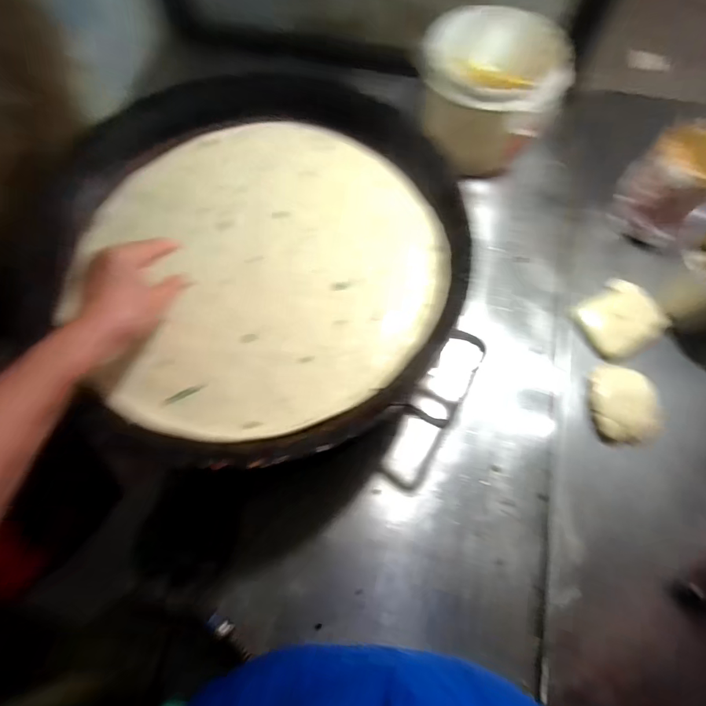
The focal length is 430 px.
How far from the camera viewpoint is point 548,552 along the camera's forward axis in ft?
1.684

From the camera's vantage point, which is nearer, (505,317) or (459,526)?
(459,526)

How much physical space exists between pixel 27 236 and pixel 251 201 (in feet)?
1.233

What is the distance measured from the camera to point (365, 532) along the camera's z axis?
0.533 meters

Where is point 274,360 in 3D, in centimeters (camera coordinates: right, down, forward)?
(-9.1, 0.8, 50.0)

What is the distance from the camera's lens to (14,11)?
569mm

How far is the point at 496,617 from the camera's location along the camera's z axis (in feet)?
1.611

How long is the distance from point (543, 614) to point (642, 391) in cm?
29.4

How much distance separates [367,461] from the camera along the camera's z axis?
0.565 metres

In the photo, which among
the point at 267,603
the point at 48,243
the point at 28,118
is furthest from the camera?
the point at 48,243

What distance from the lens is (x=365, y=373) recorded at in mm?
486

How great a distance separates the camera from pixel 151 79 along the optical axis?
2.726ft

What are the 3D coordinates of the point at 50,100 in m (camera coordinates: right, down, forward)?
(-0.458, -0.382, 0.650)

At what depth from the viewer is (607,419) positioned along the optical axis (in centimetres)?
54.7

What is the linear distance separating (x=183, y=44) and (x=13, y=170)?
444 mm

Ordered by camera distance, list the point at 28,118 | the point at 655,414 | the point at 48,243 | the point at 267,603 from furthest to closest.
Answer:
the point at 48,243 > the point at 28,118 > the point at 655,414 > the point at 267,603

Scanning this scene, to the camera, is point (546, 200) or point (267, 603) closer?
point (267, 603)

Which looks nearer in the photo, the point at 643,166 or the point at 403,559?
the point at 403,559

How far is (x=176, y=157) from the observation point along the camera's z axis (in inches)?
23.95

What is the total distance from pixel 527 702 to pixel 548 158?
0.727 m

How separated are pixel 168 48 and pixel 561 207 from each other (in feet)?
2.600

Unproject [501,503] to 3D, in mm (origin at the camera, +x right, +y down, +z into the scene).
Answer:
(187, 190, 541)

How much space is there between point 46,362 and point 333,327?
28.6 cm
